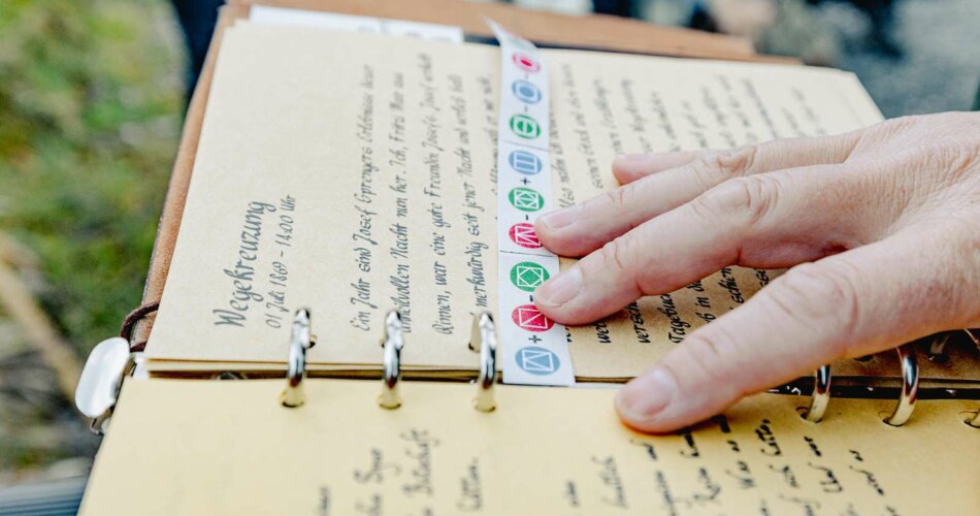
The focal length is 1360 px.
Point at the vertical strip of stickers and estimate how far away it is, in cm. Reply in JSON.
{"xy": [518, 219], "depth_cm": 35.4}
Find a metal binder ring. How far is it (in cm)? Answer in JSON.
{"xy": [486, 360], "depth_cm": 28.4}
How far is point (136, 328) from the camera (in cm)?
31.2
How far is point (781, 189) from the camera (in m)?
0.324
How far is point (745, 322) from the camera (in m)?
0.292
